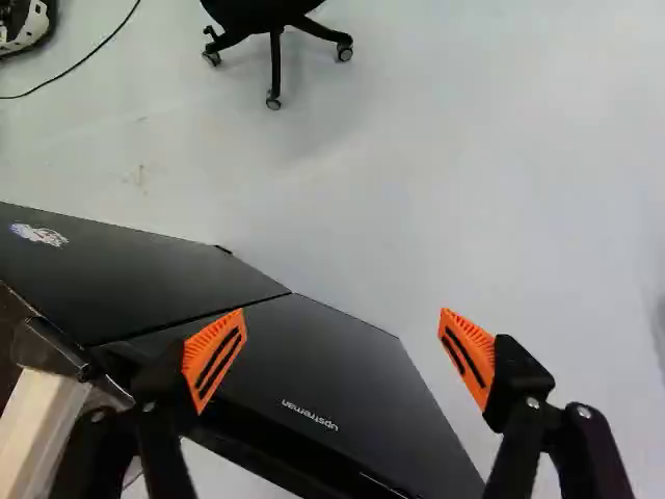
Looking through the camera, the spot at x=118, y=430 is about 9.9 centimeters away.
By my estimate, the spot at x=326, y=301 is 103.1 centimeters from the camera.
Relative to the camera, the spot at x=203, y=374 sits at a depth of 12.8 centimeters.
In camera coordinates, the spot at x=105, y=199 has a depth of 114.4 centimeters.
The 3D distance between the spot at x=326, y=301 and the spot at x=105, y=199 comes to 115.3 centimeters.
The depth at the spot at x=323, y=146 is 108.2 centimeters.
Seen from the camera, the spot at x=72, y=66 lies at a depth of 121.0 centimeters.
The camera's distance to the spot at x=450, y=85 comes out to 105.6 centimeters.
